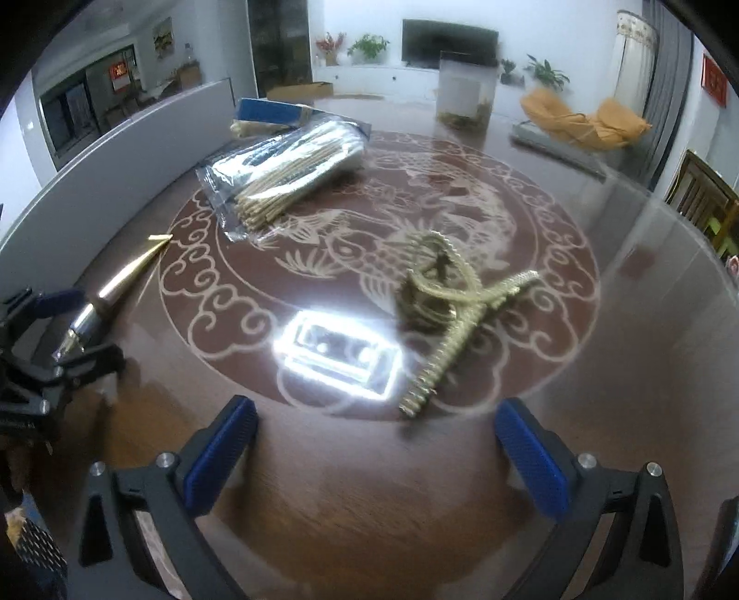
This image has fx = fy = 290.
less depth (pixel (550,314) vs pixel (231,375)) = Pixel (231,375)
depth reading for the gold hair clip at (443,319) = 137 mm
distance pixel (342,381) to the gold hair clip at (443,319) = 57 mm
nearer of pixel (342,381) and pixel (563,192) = Pixel (342,381)
